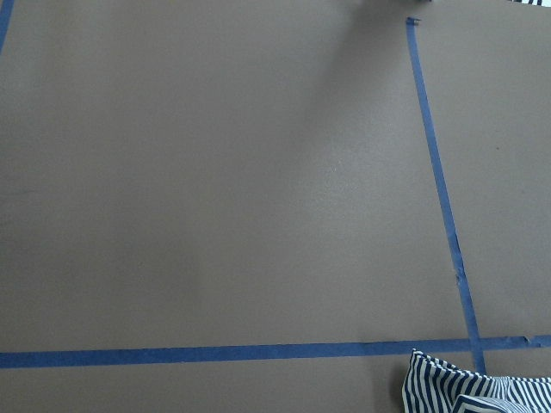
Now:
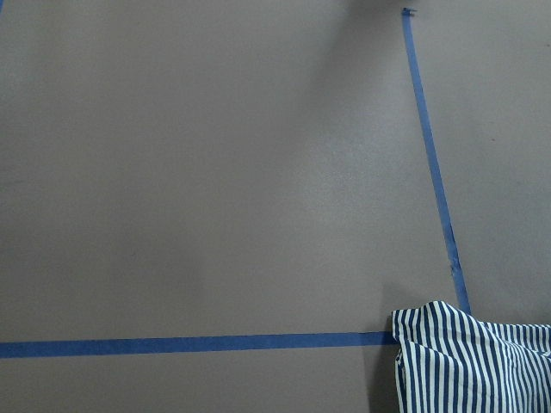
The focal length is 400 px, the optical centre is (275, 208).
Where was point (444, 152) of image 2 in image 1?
[449, 161]
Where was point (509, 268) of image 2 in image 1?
[514, 278]
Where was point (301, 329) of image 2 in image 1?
[307, 339]
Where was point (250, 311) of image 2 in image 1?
[256, 321]
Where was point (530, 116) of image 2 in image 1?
[534, 125]
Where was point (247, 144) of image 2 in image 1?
[253, 154]
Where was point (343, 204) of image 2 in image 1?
[348, 213]
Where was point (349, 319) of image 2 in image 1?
[355, 329]
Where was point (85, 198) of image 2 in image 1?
[92, 207]
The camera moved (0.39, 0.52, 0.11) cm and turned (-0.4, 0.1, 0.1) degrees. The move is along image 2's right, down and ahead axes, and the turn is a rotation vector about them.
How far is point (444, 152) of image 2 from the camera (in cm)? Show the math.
Same point in image 1: (449, 161)
Lens distortion: small
With the camera's turn undone = (449, 161) rotated by (0.4, -0.1, -0.1) degrees = (448, 158)
Disparity in y = 158 - 152 = 6 px, too small to triangulate
Depth: about 38.6 cm
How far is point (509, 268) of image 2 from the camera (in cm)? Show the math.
Same point in image 1: (514, 278)
Lens distortion: small
With the camera's turn undone = (514, 278) rotated by (0.4, -0.1, -0.1) degrees = (513, 275)
Disparity in y = 275 - 268 = 7 px, too small to triangulate
Depth: about 35.4 cm
